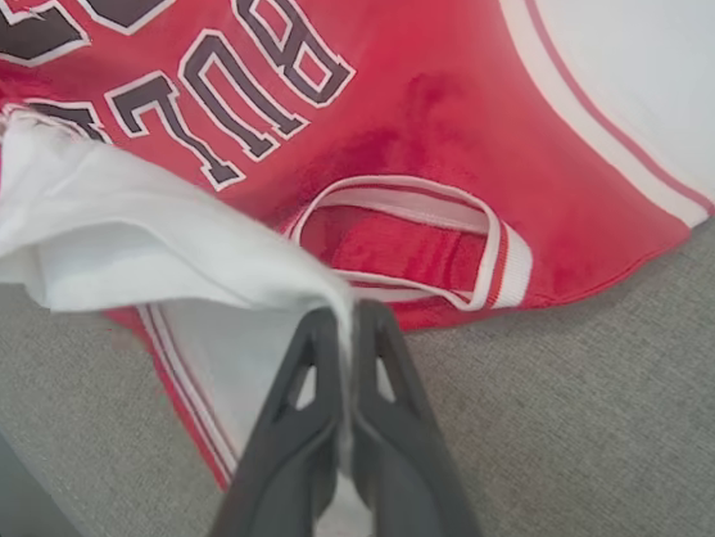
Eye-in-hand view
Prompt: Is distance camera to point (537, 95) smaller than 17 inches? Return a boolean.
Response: true

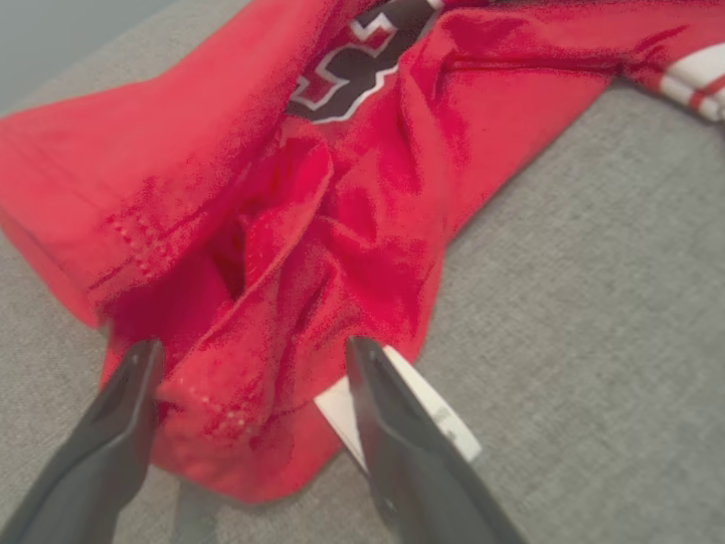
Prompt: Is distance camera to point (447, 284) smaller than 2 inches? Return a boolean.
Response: false

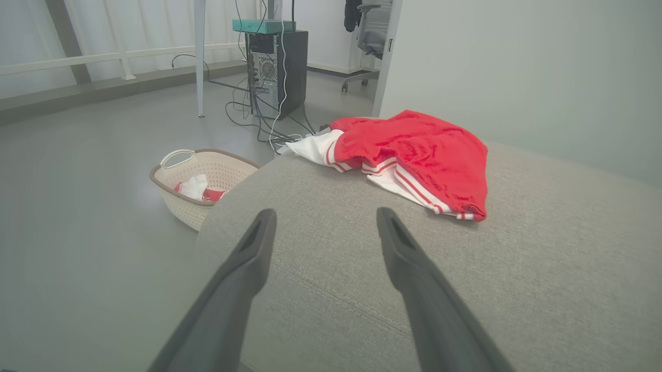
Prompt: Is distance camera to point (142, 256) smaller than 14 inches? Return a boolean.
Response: false

